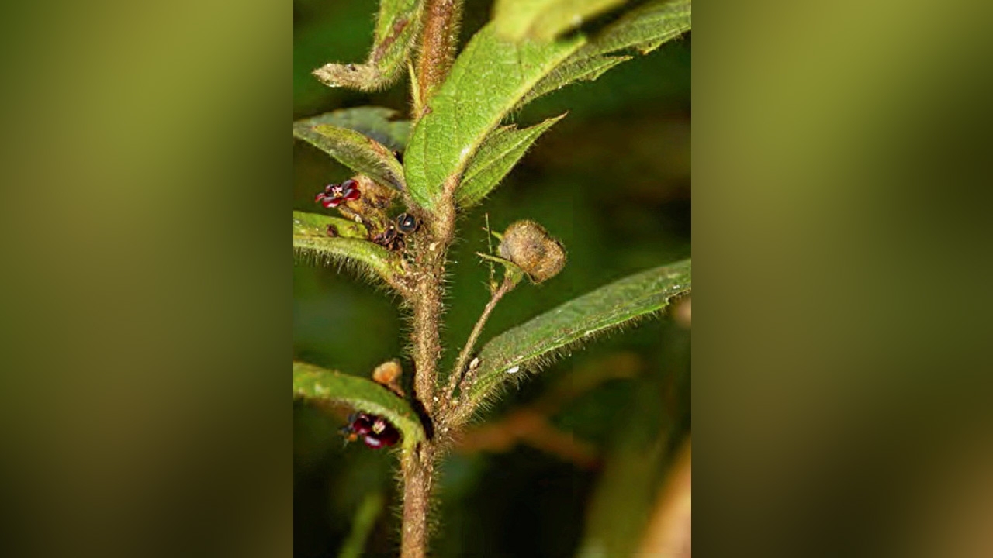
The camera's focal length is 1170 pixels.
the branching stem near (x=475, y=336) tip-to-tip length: 1.6 cm
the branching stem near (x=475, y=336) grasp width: 0.1 cm
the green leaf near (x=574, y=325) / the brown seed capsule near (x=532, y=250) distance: 1.1 cm
